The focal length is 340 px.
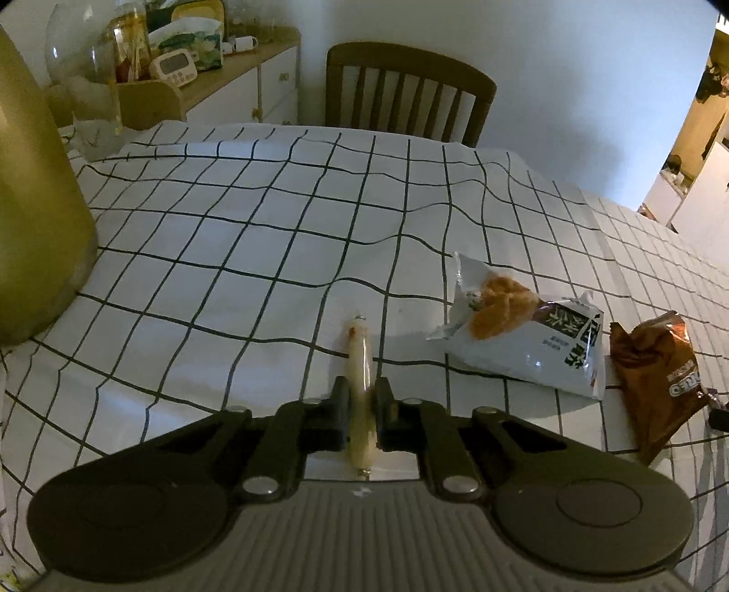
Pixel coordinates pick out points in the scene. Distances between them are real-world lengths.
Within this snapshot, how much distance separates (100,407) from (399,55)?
0.94 m

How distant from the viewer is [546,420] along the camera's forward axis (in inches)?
6.62

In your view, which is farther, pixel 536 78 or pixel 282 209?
pixel 536 78

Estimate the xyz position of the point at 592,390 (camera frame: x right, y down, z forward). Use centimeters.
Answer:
(14.4, 5.4, 17.2)

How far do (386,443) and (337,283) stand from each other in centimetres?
12.7

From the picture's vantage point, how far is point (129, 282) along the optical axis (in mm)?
196

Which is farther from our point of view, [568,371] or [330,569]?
[568,371]

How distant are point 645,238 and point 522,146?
0.72m

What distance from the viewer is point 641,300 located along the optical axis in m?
0.24

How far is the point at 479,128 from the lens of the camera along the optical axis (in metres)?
0.75

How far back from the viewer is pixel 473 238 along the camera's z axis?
0.26 m

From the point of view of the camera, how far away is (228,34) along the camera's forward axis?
575mm

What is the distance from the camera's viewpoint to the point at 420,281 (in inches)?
8.63

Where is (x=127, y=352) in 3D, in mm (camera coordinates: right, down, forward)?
(-138, 28, 165)

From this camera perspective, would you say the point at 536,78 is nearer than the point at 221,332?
No

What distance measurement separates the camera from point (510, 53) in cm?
67.4

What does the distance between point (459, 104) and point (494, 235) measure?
68.2 cm

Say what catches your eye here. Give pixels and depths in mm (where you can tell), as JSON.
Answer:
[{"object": "brown bag", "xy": [652, 374]}, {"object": "checked table", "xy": [255, 237], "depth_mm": 231}, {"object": "pale sausage stick", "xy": [360, 360]}, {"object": "white snack bag", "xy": [529, 337], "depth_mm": 159}]
